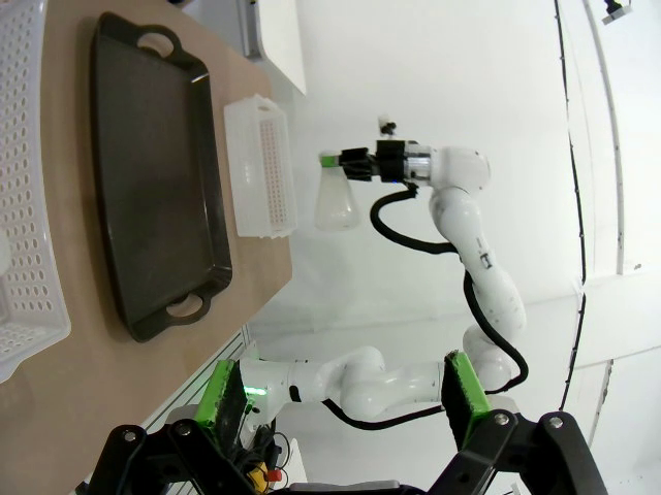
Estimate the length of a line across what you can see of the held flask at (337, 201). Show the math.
Actual size ≈ 13.7 cm
Edges: (337, 165), (337, 231)
Apparent size = 231 − 165 = 66 px
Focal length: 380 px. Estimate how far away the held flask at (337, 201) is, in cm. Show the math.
Depth = focal length × actual size ÷ apparent size = 380 × 13.7 ÷ 66 = 78.9 cm
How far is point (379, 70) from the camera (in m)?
1.49
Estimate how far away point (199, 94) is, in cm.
57.1
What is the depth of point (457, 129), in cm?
151.4
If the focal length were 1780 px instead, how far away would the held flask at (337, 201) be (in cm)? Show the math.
Depth = focal length × actual size ÷ apparent size = 1780 × 13.7 ÷ 66 = 369.5 cm
